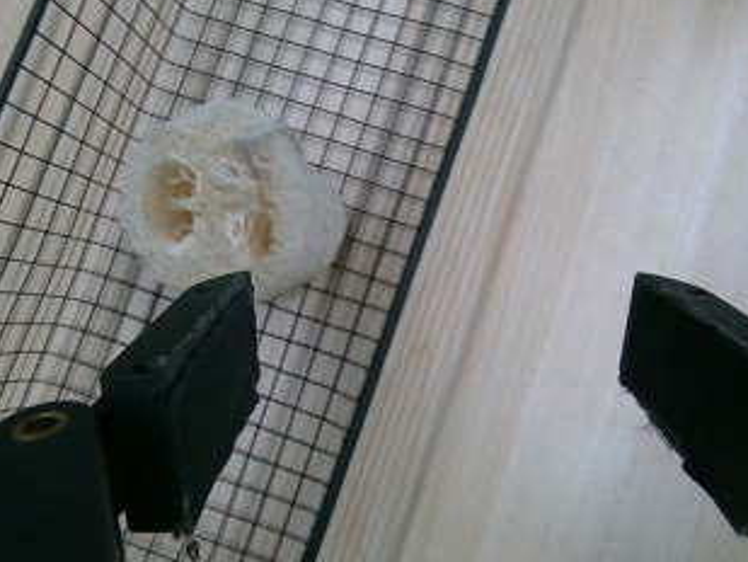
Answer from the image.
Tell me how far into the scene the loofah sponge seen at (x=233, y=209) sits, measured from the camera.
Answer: 0.156 metres
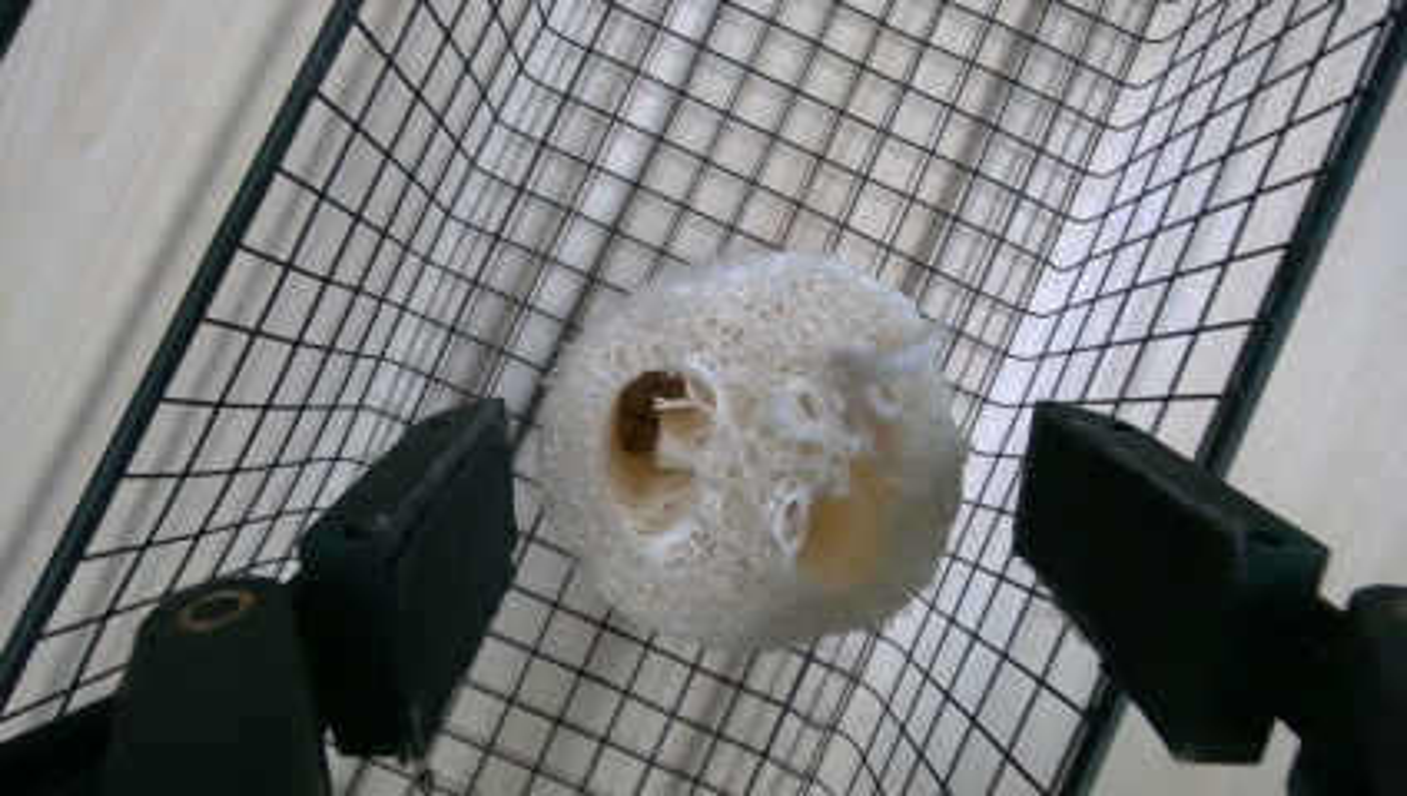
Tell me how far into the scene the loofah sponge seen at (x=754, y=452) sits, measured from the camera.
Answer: 0.101 metres
